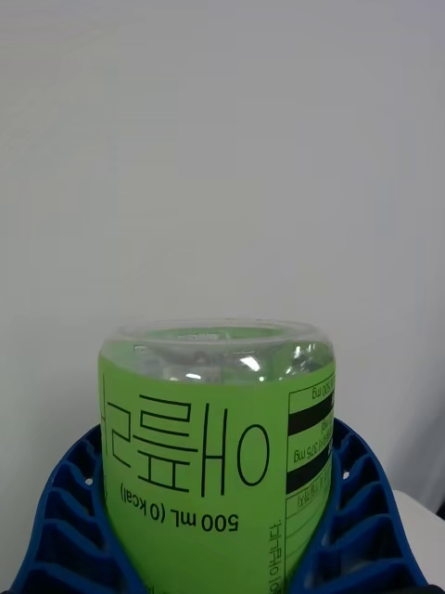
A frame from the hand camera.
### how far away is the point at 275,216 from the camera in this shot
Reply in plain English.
0.278m from the camera.

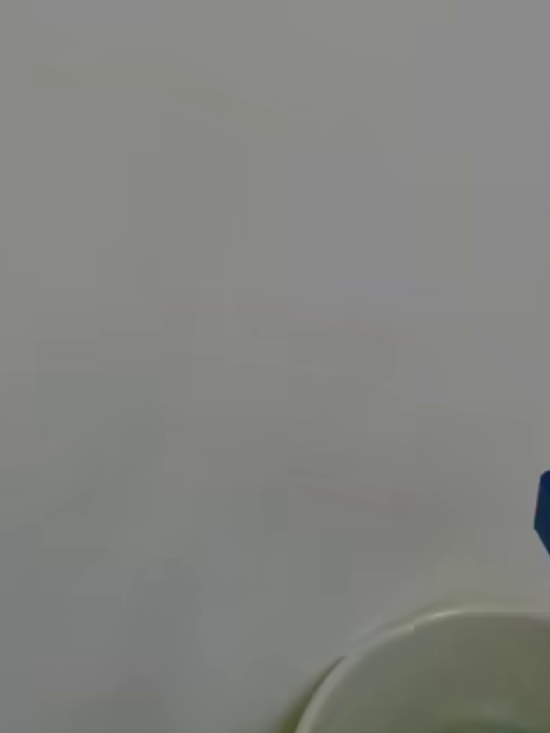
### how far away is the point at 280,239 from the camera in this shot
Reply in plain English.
0.318m from the camera.

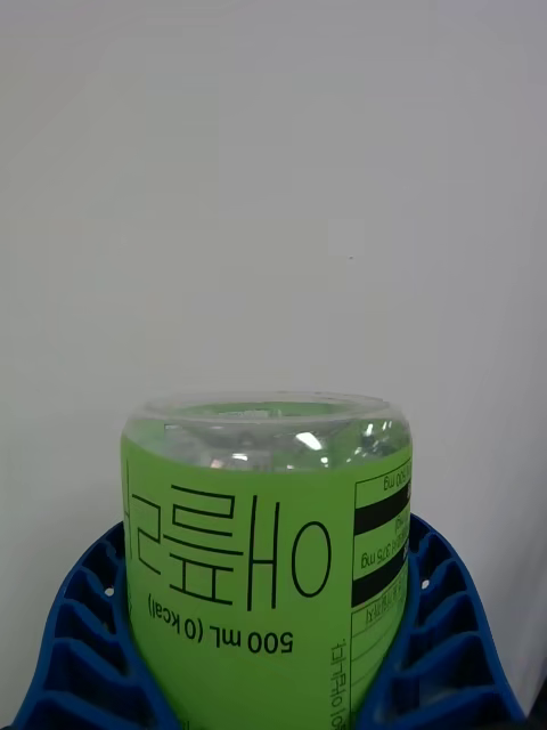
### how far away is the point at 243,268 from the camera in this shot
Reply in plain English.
0.236m from the camera.

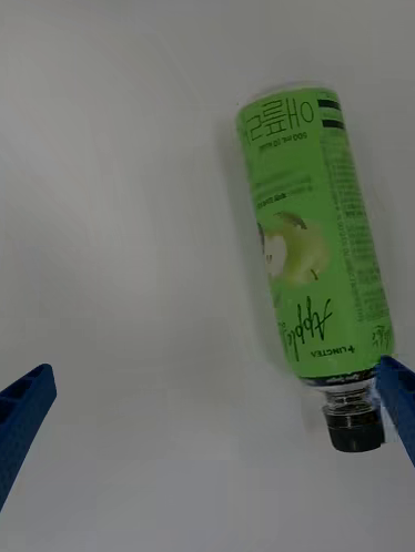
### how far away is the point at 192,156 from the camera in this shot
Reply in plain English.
0.298m from the camera.

